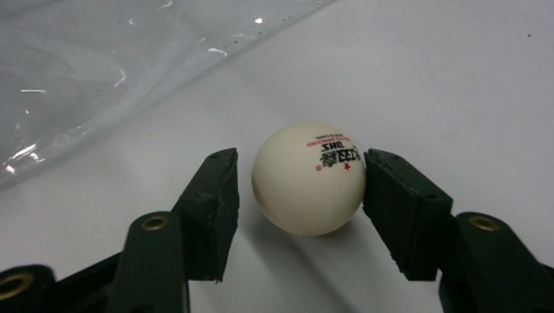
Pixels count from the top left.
From where the picture was taken, the ball located at 309,177 is about 7.6 cm away.
As far as I can tell, point 34,165 is 12.9 cm from the camera.
Point 448,177 is at a depth of 12.4 cm.
From the lens, point 449,223 is about 6.8 cm away.
The real-world distance between point 449,223 and the ball located at 309,177 is approximately 3.4 cm.
The actual distance between point 448,177 and point 34,165 is close to 18.1 cm.
The z-distance from the camera to point 133,75 is 15.2 cm.
